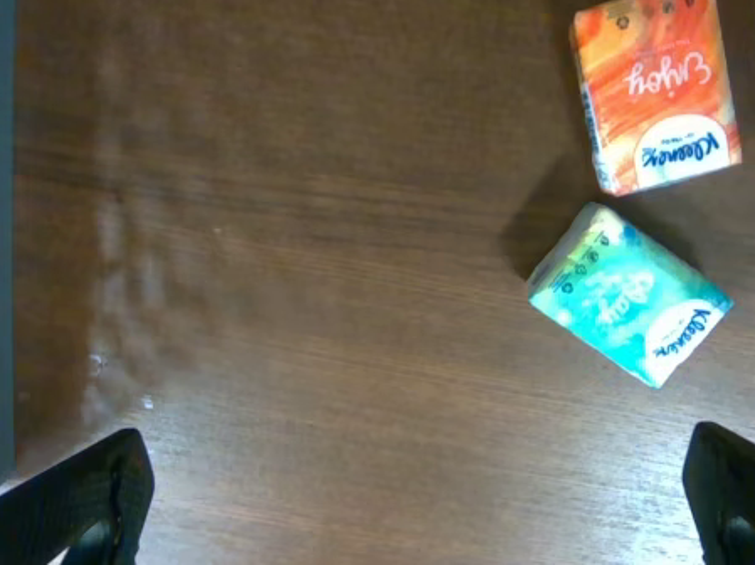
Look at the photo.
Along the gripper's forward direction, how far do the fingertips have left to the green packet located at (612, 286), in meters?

0.136

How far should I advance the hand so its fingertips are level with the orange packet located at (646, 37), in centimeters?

15.7

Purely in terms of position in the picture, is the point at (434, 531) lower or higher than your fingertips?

lower

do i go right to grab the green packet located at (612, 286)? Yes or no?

yes

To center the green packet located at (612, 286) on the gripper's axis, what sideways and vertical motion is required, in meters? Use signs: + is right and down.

[0.082, 0.040]

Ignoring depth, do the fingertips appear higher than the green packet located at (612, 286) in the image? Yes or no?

no

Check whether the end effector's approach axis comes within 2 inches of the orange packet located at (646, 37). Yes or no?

no

